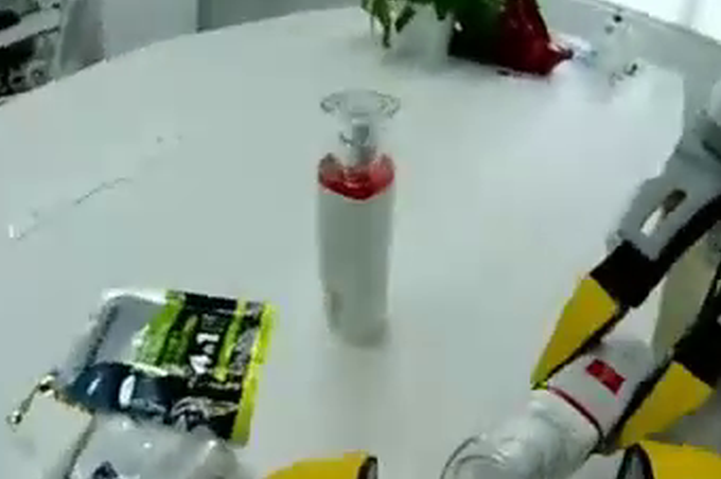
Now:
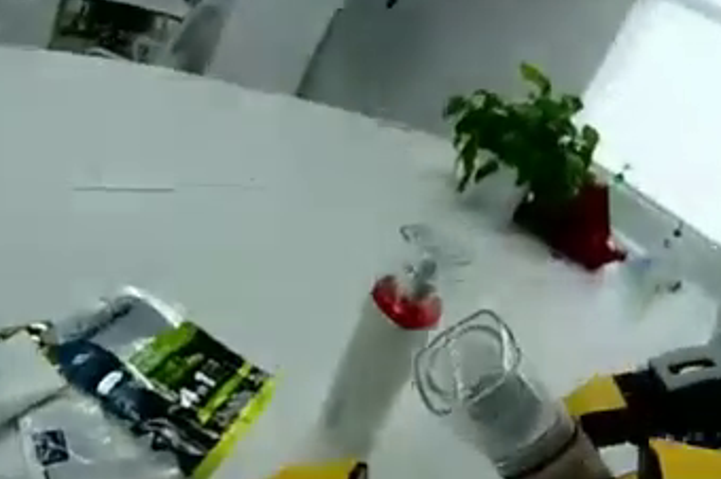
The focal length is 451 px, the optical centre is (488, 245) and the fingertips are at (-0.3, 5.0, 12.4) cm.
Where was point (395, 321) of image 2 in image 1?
[352, 196]
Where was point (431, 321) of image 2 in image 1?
[387, 180]
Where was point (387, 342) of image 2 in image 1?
[354, 216]
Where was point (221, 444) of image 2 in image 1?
[245, 392]
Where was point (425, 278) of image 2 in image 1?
[362, 143]
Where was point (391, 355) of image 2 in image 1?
[359, 229]
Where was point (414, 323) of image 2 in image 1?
[371, 190]
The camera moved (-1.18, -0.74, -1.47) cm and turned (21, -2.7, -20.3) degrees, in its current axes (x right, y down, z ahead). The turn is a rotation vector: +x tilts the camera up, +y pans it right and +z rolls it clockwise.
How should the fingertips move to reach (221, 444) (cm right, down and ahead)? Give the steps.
In image 1: (245, 392)
Lens distortion: too large to triangulate
Estimated depth ≈ 23.2 cm
Right of the camera ≈ -17.2 cm
Down from the camera ≈ 12.8 cm
From the fingertips = (right, down, depth) - fingertips = (-17.2, 12.8, 23.2) - (-0.3, 5.0, 12.4) = (-16.9, 7.8, 10.8) cm
Would closing now pinch that exact spot? no
